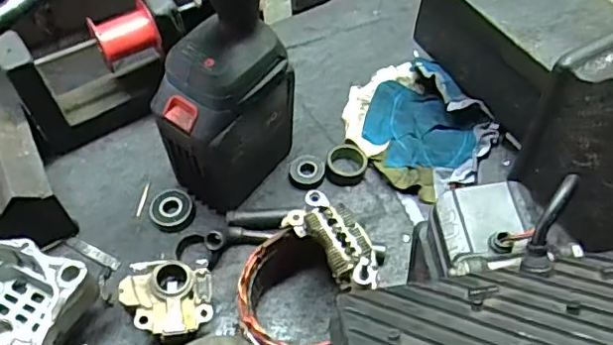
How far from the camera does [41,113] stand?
573 mm

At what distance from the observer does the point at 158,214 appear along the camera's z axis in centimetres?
56.2

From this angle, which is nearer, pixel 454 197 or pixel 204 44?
pixel 454 197

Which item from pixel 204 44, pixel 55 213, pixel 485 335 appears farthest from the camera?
pixel 55 213

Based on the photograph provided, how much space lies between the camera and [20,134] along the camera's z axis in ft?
1.759

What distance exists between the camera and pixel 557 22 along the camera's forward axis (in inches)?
19.49

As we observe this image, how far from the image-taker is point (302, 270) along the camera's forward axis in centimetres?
55.3

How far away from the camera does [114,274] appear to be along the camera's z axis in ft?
1.778

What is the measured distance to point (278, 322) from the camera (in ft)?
1.706

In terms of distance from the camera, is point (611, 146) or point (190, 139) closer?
point (611, 146)

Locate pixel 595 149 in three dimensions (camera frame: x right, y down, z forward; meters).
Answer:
(0.213, -0.017, 0.432)

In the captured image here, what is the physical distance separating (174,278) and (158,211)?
0.262 ft

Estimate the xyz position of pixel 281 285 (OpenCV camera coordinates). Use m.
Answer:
(-0.023, 0.104, 0.543)

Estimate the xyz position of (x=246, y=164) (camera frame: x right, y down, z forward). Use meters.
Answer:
(-0.055, -0.008, 0.539)

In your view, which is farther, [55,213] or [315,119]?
[315,119]

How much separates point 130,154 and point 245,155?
15.8cm

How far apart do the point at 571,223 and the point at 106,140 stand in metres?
0.462

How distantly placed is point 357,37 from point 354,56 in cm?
3.3

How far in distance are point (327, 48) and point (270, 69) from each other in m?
0.245

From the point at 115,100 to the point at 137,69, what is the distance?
0.039m

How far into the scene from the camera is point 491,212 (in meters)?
0.366

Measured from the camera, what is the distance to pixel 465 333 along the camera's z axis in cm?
26.9

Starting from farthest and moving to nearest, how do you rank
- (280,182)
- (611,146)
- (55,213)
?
1. (280,182)
2. (55,213)
3. (611,146)
